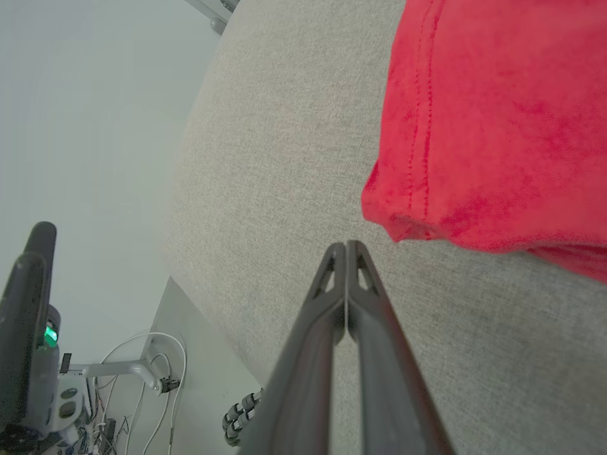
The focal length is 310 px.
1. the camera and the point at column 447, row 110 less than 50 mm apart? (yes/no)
No
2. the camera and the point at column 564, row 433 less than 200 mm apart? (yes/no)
Yes
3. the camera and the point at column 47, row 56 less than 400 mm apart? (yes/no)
No
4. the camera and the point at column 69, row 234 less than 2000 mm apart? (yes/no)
Yes
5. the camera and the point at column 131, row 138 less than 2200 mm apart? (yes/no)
Yes
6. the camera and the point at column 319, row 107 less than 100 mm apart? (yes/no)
No
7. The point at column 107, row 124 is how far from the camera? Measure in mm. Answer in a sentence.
The point at column 107, row 124 is at a depth of 997 mm.
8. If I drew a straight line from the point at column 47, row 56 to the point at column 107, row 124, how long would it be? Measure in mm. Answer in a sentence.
Between the point at column 47, row 56 and the point at column 107, row 124, the distance is 219 mm.
